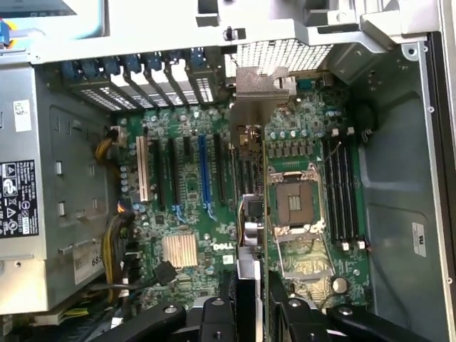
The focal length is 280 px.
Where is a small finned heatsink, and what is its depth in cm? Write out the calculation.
Location: (179, 250)
Edge pixels: (162, 252), (196, 249)
Size in the image = √((196 - 162)² + (252 - 249)²) = 34 px
Real size ≈ 4.5 cm
Depth = focal length × real size / size in the image = 280 × 4.5 / 34 = 37.1 cm
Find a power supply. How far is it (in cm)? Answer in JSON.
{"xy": [43, 178], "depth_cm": 23.8}
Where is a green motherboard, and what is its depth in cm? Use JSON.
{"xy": [193, 213], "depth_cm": 37.8}
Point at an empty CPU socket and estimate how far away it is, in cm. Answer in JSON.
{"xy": [296, 199], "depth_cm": 37.4}
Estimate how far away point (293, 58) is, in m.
0.305
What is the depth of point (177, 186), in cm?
37.9
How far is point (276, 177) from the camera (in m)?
0.371
